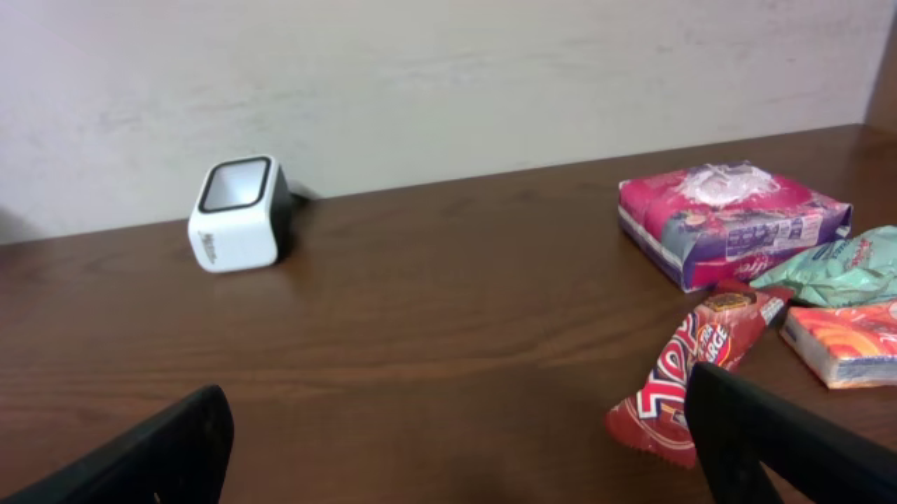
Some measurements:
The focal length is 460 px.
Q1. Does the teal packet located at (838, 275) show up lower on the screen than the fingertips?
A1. no

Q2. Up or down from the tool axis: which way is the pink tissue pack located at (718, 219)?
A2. down

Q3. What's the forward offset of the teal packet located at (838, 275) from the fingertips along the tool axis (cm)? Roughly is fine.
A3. 19 cm

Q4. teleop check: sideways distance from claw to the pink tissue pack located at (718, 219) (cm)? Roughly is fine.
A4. 21 cm to the right

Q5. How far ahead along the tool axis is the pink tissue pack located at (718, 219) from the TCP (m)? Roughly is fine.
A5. 0.25 m

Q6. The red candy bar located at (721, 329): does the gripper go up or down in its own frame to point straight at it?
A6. down

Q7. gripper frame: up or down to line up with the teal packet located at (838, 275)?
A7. down

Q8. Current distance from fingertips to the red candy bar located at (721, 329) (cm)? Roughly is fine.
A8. 27 cm

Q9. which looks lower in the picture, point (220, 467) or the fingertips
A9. point (220, 467)

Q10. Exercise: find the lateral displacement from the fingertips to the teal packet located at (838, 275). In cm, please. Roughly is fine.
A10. 26 cm to the right

